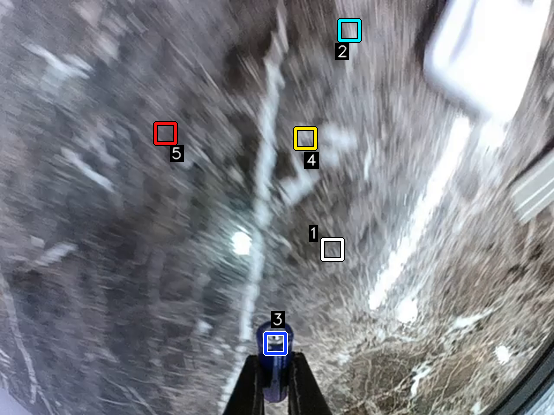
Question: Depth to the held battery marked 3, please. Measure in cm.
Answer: Roughly 7.8 cm from the viewpoint.

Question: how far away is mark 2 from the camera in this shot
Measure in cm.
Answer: The depth is 11.4 cm.

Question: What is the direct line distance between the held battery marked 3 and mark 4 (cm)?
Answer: About 8.7 cm.

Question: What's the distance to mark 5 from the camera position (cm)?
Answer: 13.9 cm.

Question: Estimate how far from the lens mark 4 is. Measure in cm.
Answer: 12.9 cm from the camera.

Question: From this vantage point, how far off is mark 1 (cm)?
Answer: Depth: 13.8 cm.

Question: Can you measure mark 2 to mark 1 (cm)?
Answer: About 10.3 cm.

